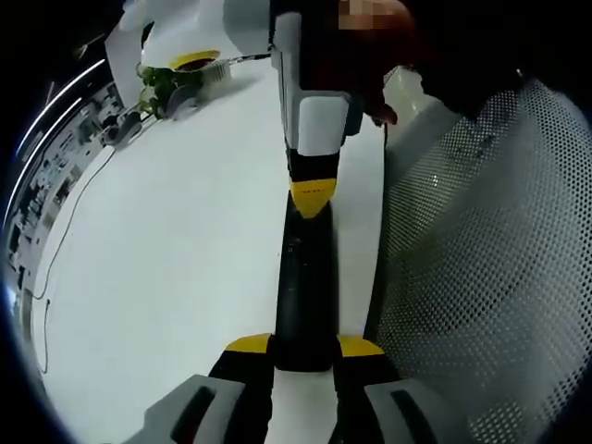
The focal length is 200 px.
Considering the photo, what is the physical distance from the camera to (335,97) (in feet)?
0.216

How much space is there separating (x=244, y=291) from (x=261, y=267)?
24 millimetres

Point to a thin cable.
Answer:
(64, 236)

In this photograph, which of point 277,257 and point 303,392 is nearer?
point 303,392

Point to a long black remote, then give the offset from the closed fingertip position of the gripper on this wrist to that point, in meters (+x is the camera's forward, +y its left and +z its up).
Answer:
[304,286], offset (0.008, -0.002, 0.017)

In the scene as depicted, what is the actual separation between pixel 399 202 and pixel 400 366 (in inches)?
5.71

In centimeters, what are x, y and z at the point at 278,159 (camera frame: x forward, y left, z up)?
(22.0, 3.2, 9.4)

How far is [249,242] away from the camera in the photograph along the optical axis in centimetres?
16.5

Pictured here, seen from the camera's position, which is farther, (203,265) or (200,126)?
(200,126)

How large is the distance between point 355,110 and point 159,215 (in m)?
0.234

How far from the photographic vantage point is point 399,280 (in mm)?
138

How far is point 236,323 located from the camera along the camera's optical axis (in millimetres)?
130

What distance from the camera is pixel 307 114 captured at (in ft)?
0.233

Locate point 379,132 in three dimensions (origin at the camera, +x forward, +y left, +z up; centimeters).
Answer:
(25.2, -11.3, 16.1)

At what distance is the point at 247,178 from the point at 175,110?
39.0 cm

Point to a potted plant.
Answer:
(166, 79)

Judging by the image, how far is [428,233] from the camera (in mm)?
132

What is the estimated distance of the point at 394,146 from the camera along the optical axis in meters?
0.211

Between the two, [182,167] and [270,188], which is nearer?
[270,188]

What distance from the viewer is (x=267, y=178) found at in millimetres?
204
